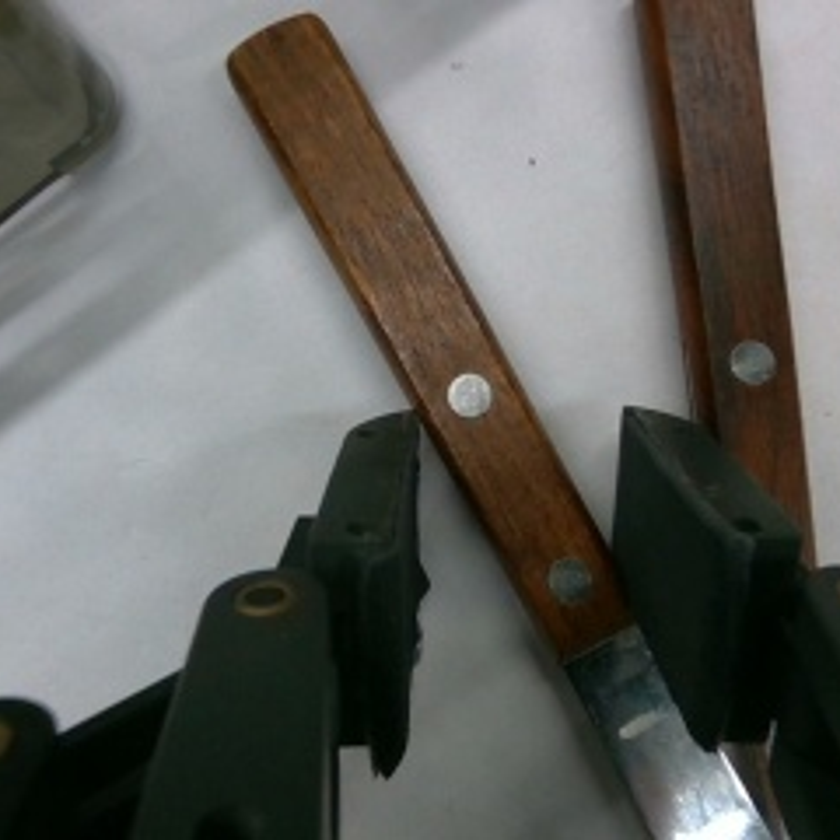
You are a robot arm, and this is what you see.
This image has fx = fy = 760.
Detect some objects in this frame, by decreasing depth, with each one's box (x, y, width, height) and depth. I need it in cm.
1. wooden handled knife: [228, 14, 538, 822], 10.5 cm
2. wooden handled knife: [637, 0, 179, 564], 10.4 cm

